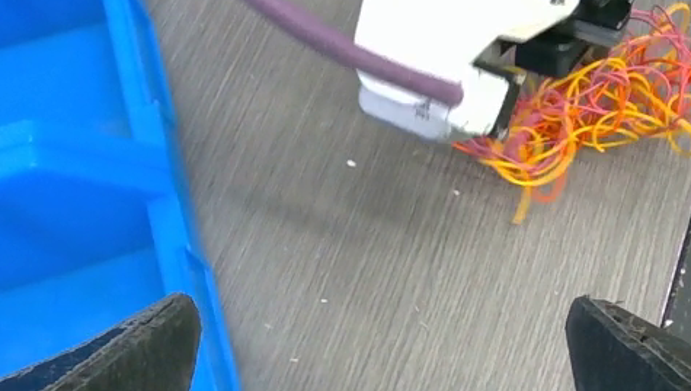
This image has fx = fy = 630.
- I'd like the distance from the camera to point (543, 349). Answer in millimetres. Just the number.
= 319
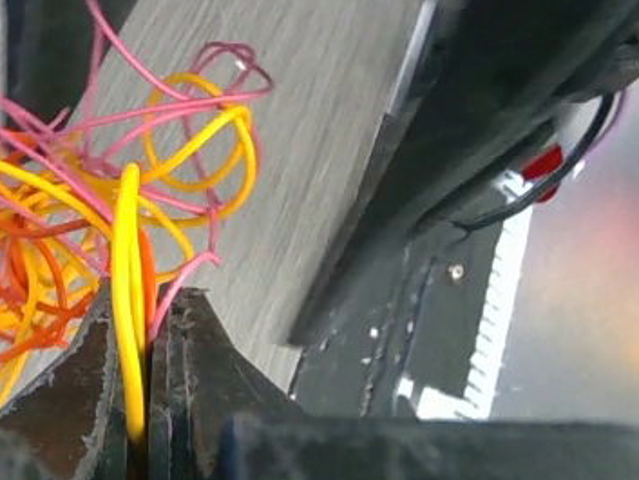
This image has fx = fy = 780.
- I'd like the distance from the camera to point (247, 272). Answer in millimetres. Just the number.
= 407
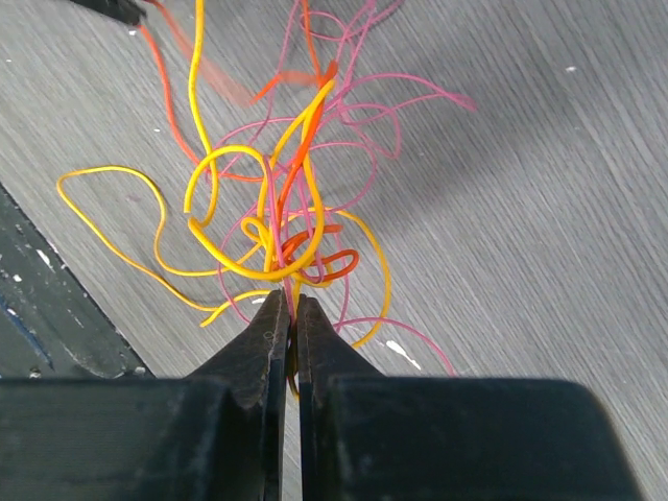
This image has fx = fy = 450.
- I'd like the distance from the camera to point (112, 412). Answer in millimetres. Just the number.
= 32
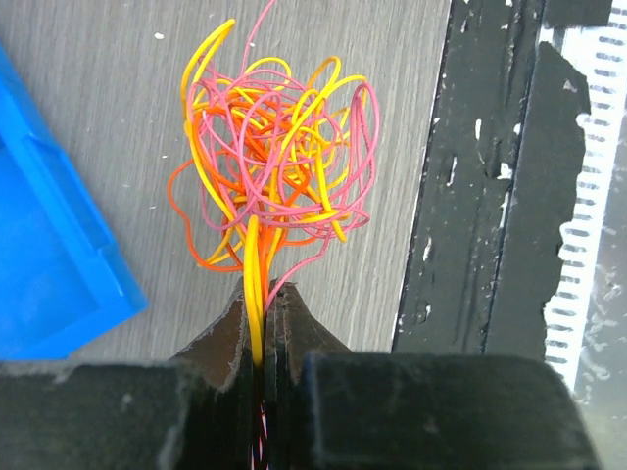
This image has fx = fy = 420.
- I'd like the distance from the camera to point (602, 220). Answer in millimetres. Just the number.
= 305
